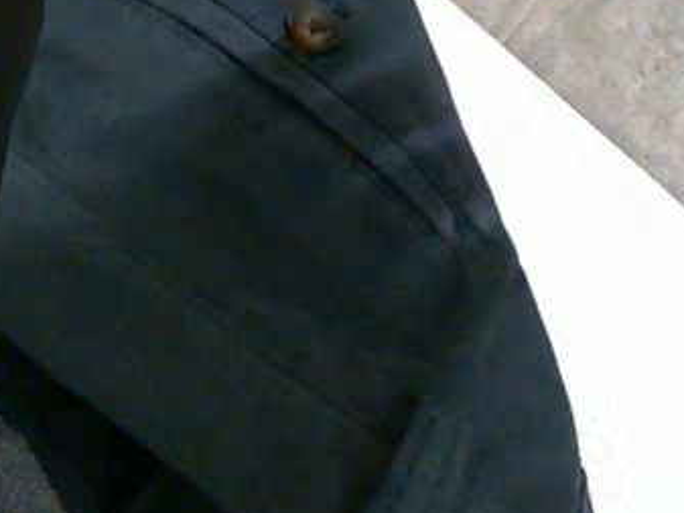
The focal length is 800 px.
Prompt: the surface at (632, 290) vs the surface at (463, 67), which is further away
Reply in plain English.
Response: The surface at (463, 67), by depth.

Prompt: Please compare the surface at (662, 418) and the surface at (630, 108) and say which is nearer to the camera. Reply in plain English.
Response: The surface at (662, 418) is closer to the camera.

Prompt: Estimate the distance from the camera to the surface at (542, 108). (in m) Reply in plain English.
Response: The camera is 0.593m from the surface at (542, 108).

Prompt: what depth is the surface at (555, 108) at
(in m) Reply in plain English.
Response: Somewhere near 0.612m.

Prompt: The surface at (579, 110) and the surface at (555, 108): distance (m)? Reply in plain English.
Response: The distance is about 0.041m.

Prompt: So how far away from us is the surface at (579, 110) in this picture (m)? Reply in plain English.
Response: It's about 0.642m away.

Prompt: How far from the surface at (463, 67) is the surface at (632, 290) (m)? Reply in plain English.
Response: They're about 0.214m apart.

